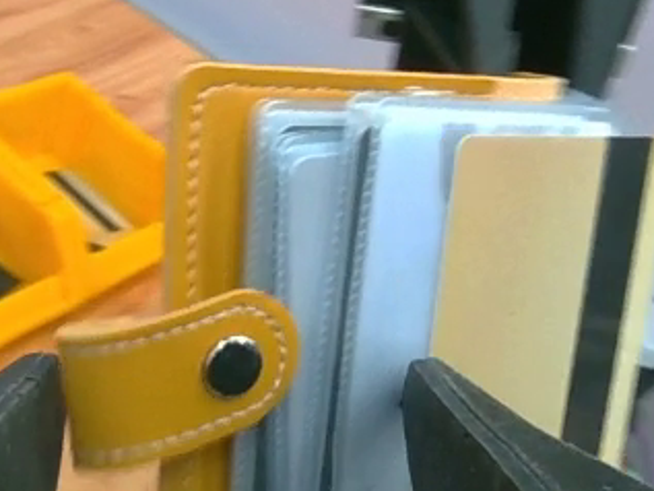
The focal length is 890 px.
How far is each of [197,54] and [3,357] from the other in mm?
484

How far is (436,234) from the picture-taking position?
0.145m

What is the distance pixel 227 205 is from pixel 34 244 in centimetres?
52.3

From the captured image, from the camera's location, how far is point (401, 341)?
0.480 ft

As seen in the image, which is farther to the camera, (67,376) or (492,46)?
(492,46)

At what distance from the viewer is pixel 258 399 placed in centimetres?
13.8

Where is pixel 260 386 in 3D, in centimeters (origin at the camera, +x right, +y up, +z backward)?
(-1.1, -2.2, -13.7)

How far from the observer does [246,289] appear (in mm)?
134

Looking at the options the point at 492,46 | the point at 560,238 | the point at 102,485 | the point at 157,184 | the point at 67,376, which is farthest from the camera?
the point at 157,184

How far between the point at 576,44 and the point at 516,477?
0.457 ft

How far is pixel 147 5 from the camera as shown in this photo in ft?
3.593

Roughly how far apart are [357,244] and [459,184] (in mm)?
20

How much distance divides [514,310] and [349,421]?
3.5 cm

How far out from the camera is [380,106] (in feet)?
0.455

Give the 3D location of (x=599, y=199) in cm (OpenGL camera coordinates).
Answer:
(4.6, 0.8, -16.0)

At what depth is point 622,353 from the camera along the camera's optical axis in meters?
0.171

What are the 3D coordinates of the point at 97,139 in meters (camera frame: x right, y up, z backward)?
(-0.193, 0.089, -0.729)

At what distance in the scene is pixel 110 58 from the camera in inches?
35.88

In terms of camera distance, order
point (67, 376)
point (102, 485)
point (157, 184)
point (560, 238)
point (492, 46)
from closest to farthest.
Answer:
point (67, 376)
point (560, 238)
point (492, 46)
point (102, 485)
point (157, 184)

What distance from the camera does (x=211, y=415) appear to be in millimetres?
136

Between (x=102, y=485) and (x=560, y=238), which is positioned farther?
(x=102, y=485)

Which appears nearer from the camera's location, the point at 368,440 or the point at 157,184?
the point at 368,440

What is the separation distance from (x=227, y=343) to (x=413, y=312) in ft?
0.103
